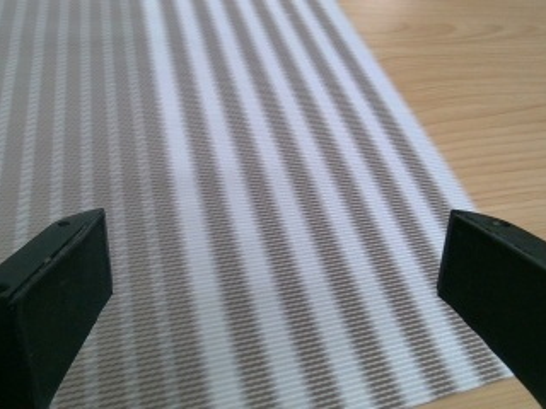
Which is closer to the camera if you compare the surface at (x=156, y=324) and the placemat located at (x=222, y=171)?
the surface at (x=156, y=324)
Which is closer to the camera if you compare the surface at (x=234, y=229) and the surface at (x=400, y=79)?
the surface at (x=234, y=229)
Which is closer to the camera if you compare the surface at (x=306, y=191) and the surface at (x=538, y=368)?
the surface at (x=538, y=368)
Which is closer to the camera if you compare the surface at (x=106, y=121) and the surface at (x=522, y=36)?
the surface at (x=106, y=121)
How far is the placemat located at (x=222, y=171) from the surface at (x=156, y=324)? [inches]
3.0 inches
